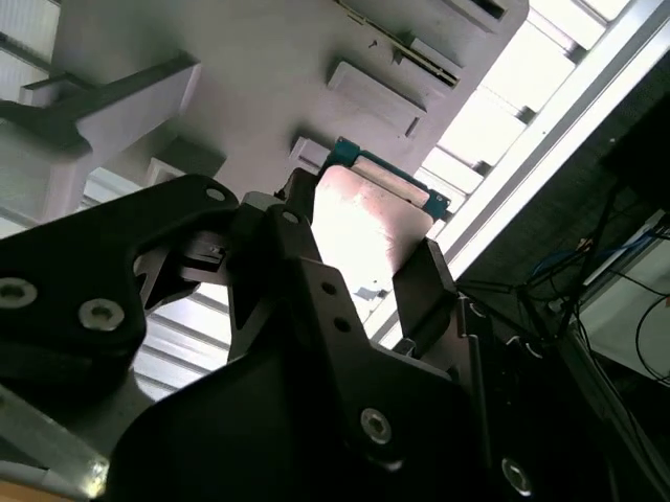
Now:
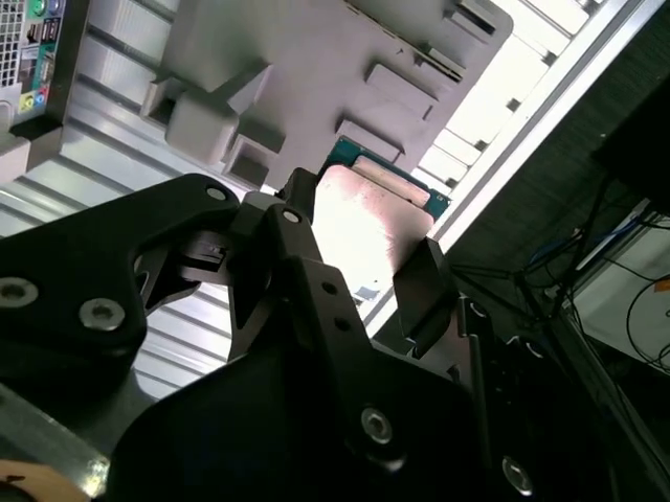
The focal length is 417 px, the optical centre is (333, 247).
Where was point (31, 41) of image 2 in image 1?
out of view
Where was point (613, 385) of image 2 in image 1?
[625, 411]
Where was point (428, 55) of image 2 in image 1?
[411, 49]
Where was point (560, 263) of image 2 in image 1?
[565, 274]
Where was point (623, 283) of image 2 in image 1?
[632, 298]
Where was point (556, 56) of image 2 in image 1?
[586, 51]
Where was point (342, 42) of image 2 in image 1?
[294, 31]
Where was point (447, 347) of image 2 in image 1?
on the gripper
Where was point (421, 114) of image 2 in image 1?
[403, 129]
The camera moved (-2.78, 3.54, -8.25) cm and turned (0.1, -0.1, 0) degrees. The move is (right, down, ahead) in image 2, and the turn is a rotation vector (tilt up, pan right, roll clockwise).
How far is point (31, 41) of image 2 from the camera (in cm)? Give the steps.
Same point in image 1: out of view, so can't triangulate
Estimated depth ~ 27.4 cm
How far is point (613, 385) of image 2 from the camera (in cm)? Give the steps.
Same point in image 1: (625, 411)
Lens distortion: small
Corrected for the turn = (625, 411) rotated by (-0.1, 0.1, 0) degrees = (626, 412)
Parallax in y = 412 - 385 = 27 px
Pixels from centre = 412 - 247 = 165 px
Depth = (focal length * move down - pixels from centre * move ahead) / parallax = (417 * 3.54 - 165 * (-8.25)) / 27 = (1476.18 - (-1361.25)) / 27 = 2837.43 / 27 = 105.1 cm
